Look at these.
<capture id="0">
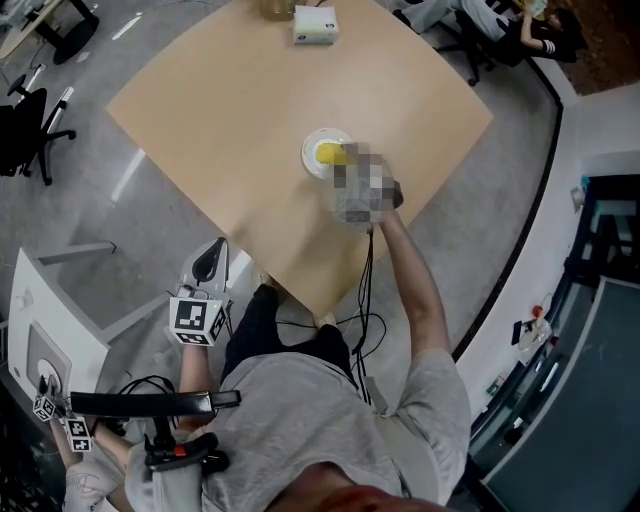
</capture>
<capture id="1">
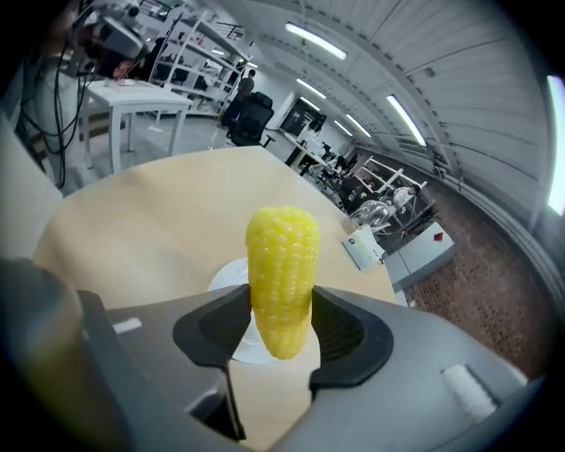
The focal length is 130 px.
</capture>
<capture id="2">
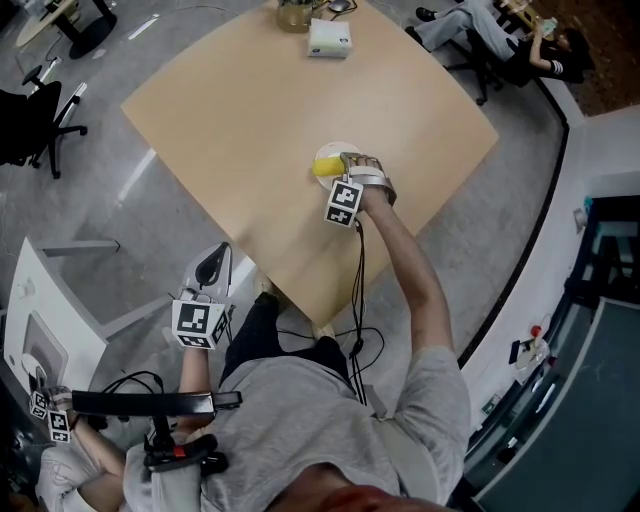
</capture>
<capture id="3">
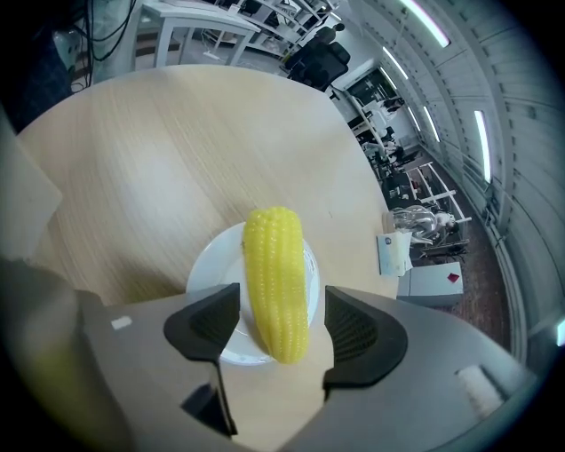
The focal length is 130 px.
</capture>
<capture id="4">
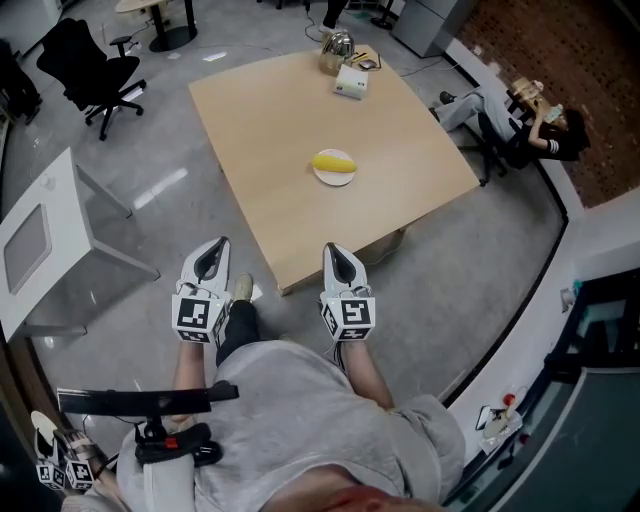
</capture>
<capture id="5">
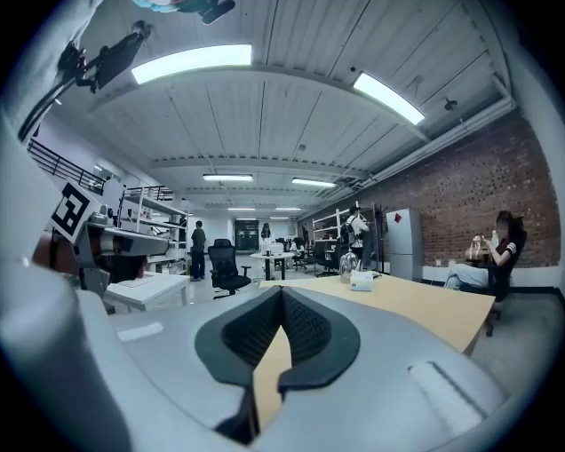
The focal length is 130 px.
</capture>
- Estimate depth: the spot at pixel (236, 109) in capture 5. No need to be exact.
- 1464 millimetres
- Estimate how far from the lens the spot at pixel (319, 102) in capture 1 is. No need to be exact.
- 4135 millimetres
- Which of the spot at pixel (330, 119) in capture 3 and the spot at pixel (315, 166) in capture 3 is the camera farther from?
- the spot at pixel (330, 119) in capture 3
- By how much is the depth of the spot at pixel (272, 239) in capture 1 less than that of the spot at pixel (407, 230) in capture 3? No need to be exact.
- 320 millimetres
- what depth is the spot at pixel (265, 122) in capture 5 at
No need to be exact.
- 1774 millimetres
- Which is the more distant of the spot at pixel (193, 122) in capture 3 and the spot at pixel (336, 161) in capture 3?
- the spot at pixel (336, 161) in capture 3
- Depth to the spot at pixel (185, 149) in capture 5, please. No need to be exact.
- 2137 millimetres
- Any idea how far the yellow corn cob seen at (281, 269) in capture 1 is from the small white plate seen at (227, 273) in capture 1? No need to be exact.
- 138 millimetres
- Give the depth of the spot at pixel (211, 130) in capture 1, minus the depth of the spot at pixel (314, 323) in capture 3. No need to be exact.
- 2192 millimetres
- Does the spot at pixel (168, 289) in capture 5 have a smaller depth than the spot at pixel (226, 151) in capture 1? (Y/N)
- N
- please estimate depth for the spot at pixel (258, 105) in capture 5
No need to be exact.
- 1431 millimetres
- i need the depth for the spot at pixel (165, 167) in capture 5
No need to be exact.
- 2306 millimetres
